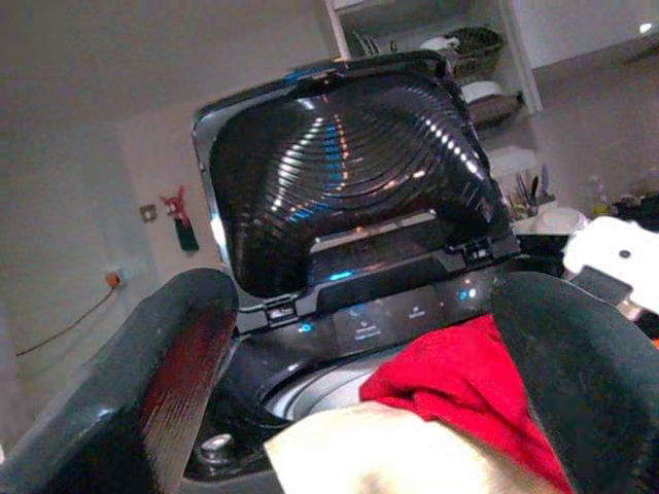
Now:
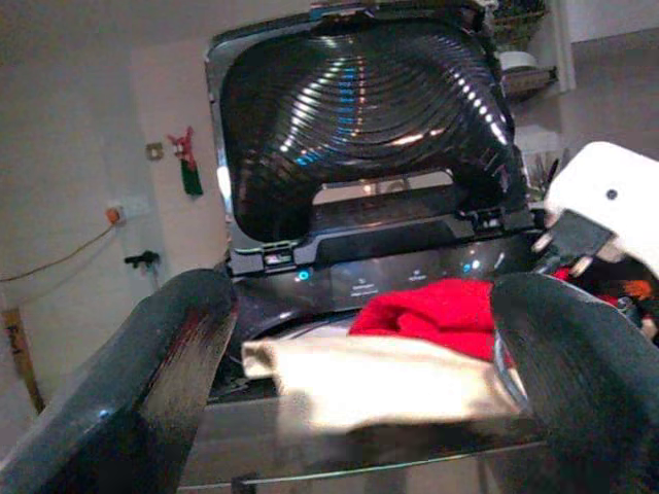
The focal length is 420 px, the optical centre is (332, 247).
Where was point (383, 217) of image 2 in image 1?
[377, 260]
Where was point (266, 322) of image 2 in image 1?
[275, 377]
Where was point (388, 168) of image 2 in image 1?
[376, 215]
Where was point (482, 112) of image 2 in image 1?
[456, 152]
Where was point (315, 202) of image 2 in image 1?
[312, 251]
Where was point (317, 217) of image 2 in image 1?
[314, 266]
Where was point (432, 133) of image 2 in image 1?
[415, 175]
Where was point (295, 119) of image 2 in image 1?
[281, 181]
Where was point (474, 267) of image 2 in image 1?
[470, 295]
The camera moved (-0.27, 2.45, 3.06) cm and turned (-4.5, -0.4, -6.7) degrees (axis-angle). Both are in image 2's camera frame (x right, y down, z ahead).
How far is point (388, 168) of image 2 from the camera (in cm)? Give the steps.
In image 1: (376, 215)
Lens distortion: small
With the camera's turn undone = (376, 215) rotated by (4.5, 0.4, 6.7) degrees = (385, 187)
Shift in y = 187 - 168 = 19 px
Pixels from centre = 187 - 247 = -60 px
Depth = (focal length × move down - pixels from centre × move ahead) / shift = (420 × 2.45 - (-60) × 3.06) / 19 = (1029 - (-183.6)) / 19 = 1212.6 / 19 = 63.8 cm
